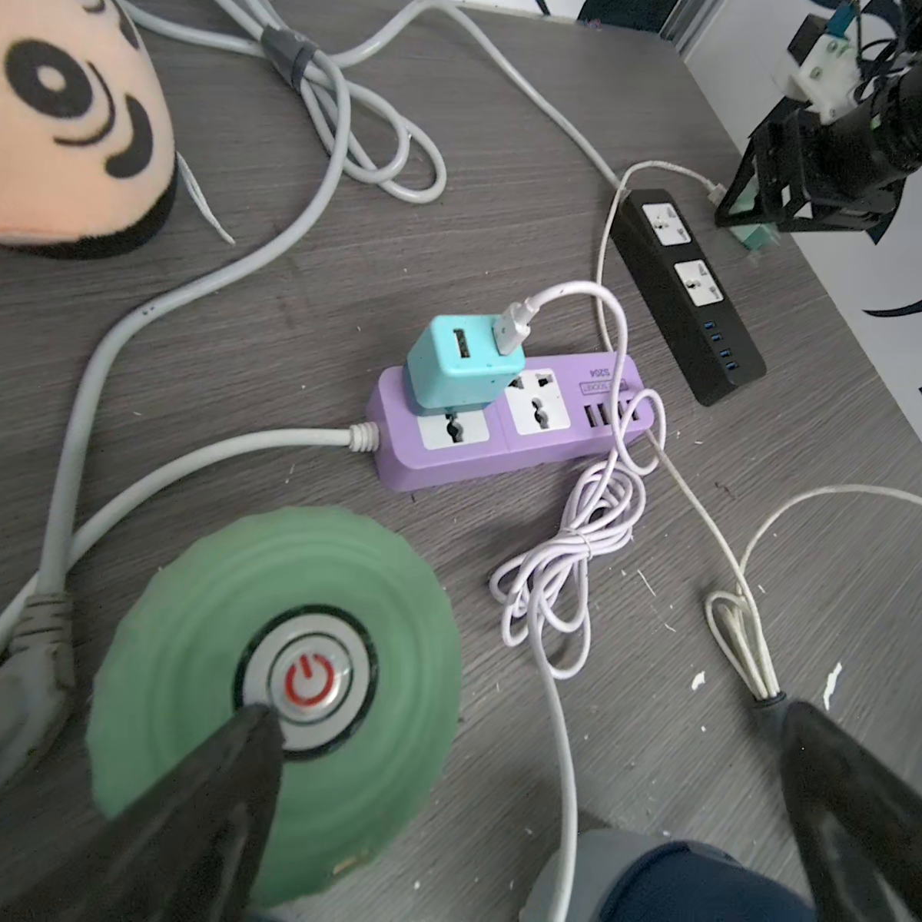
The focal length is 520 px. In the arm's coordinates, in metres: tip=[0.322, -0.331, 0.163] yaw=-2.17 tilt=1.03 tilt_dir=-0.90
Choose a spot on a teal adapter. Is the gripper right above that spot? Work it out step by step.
Teal adapter: pixel (460, 360)
Where the gripper would land: (452, 735)
Offset right in the image ~ 0.005 m
Offset up in the image ~ 0.123 m
Image right, in the arm's axes = (cos(yaw), sin(yaw)) = (cos(-2.17), sin(-2.17)) = (-0.564, -0.826)
Image up, in the arm's axes = (-sin(yaw), cos(yaw)) = (0.826, -0.564)
Move = offset right * image right + offset up * image up = 0.005 * (-0.564, -0.826) + 0.123 * (0.826, -0.564) = (0.099, -0.074) m
New position = tip + move = (0.322, -0.331) + (0.099, -0.074) = (0.421, -0.405) m
Distance to move = sqrt(0.099**2 + (-0.074)**2) = 0.124 m
Lined up (within 0.02 m)? 0.124 >= 0.02, so no
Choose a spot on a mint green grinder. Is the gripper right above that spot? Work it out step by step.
Mint green grinder: pixel (214, 606)
Where the gripper would land: (452, 735)
Offset right in the image ~ -0.057 m
Offset up in the image ~ 0.023 m
Image right, in the arm's axes = (cos(yaw), sin(yaw)) = (cos(-2.17), sin(-2.17)) = (-0.564, -0.826)
Image up, in the arm's axes = (-sin(yaw), cos(yaw)) = (0.826, -0.564)
Move = offset right * image right + offset up * image up = -0.057 * (-0.564, -0.826) + 0.023 * (0.826, -0.564) = (0.051, 0.034) m
New position = tip + move = (0.322, -0.331) + (0.051, 0.034) = (0.373, -0.297) m
Distance to move = sqrt(0.051**2 + 0.034**2) = 0.061 m
Lined up (within 0.02 m)? 0.061 >= 0.02, so no
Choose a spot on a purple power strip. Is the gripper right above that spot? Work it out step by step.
Purple power strip: pixel (485, 454)
Where the gripper would land: (452, 735)
Offset right in the image ~ 0.036 m
Offset up in the image ~ 0.112 m
Image right, in the arm's axes = (cos(yaw), sin(yaw)) = (cos(-2.17), sin(-2.17)) = (-0.564, -0.826)
Image up, in the arm's axes = (-sin(yaw), cos(yaw)) = (0.826, -0.564)
Move = offset right * image right + offset up * image up = 0.036 * (-0.564, -0.826) + 0.112 * (0.826, -0.564) = (0.072, -0.093) m
New position = tip + move = (0.322, -0.331) + (0.072, -0.093) = (0.394, -0.424) m
Distance to move = sqrt(0.072**2 + (-0.093)**2) = 0.118 m
Lined up (within 0.02 m)? 0.118 >= 0.02, so no
